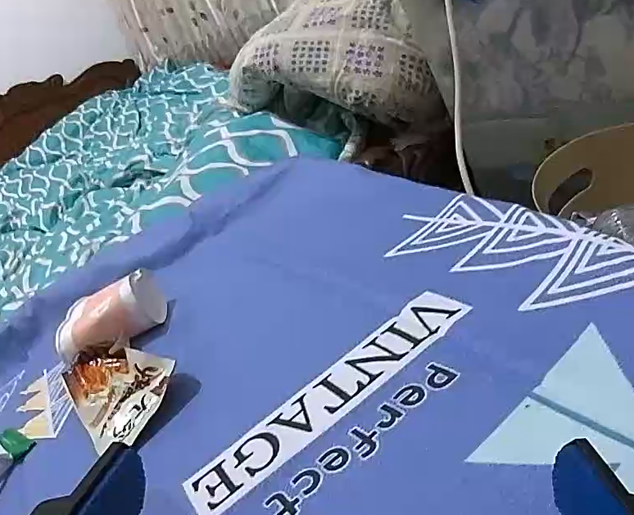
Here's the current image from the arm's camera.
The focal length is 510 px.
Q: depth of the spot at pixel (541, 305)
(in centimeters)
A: 22.9cm.
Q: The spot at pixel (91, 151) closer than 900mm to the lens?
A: No.
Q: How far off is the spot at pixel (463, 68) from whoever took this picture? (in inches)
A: 20.8in.
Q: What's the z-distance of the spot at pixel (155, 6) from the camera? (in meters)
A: 2.021m.
